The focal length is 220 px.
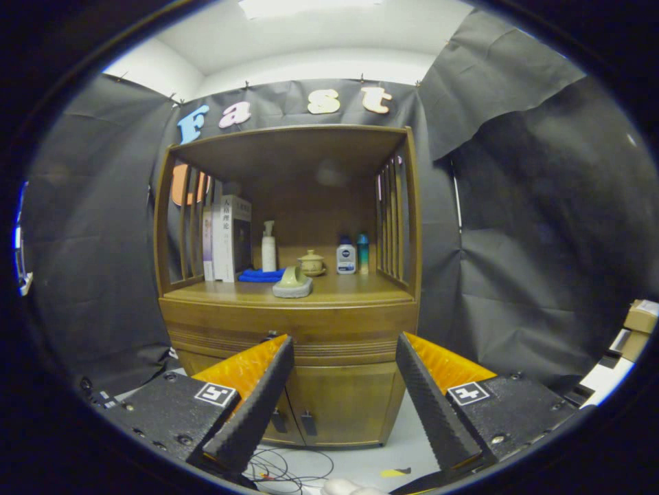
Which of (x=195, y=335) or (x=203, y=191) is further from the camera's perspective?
(x=203, y=191)

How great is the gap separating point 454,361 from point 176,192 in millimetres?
1433

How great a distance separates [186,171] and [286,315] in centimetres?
50.3

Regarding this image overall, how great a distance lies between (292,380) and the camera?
15.08 inches

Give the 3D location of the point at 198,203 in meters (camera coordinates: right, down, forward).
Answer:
(-0.395, -0.150, 0.567)

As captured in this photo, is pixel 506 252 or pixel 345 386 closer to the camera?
pixel 345 386

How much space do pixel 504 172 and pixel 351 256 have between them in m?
0.75

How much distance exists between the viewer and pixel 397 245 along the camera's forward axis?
530 millimetres

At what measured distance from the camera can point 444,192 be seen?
0.95 m

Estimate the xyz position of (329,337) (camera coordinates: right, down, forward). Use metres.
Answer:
(-0.003, 0.189, 0.377)

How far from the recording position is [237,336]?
0.38 metres

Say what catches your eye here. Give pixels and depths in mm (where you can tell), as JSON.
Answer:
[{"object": "white pump bottle", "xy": [269, 247], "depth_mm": 689}, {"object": "countertop stand books", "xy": [229, 238], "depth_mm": 568}, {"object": "blue cloth", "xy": [259, 275], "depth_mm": 587}, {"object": "lidded cup", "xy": [311, 262], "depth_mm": 652}, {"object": "pale green dish", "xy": [293, 283], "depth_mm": 428}, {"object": "small dark handle", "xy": [272, 336]}]

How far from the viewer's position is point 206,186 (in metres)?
0.58

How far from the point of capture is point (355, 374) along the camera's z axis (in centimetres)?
38.0

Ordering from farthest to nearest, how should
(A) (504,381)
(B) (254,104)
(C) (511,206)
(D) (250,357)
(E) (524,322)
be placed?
(B) (254,104) → (C) (511,206) → (E) (524,322) → (D) (250,357) → (A) (504,381)

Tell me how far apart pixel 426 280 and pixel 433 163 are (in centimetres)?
68.1

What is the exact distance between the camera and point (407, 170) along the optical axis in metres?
0.39

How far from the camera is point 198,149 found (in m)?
0.41
